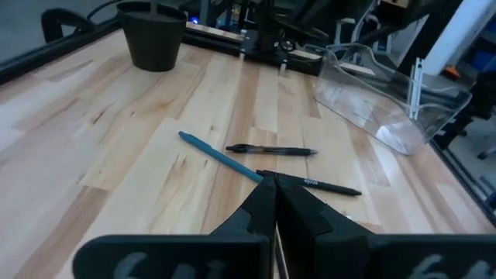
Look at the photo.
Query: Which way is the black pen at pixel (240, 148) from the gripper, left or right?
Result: Left
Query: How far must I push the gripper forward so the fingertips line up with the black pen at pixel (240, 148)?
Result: 236 millimeters
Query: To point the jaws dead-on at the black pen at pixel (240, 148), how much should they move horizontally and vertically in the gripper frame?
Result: Left 25 millimeters, down 75 millimeters
